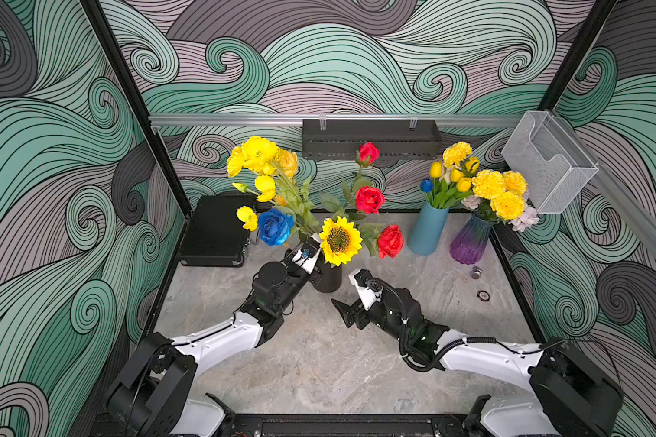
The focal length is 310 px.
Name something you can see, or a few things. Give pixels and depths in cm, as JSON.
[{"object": "yellow tulip bouquet", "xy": [441, 189], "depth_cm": 89.1}, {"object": "teal ceramic vase", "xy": [426, 233], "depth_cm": 104.1}]
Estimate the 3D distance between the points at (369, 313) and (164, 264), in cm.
77.4
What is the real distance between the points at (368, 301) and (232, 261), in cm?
50.7
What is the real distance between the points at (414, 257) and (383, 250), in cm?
41.5
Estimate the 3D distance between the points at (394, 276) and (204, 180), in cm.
76.8
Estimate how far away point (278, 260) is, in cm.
109.3
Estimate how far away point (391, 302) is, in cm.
63.4
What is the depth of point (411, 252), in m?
1.113
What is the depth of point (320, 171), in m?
1.149
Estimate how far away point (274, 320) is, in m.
0.643
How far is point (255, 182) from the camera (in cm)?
62.0
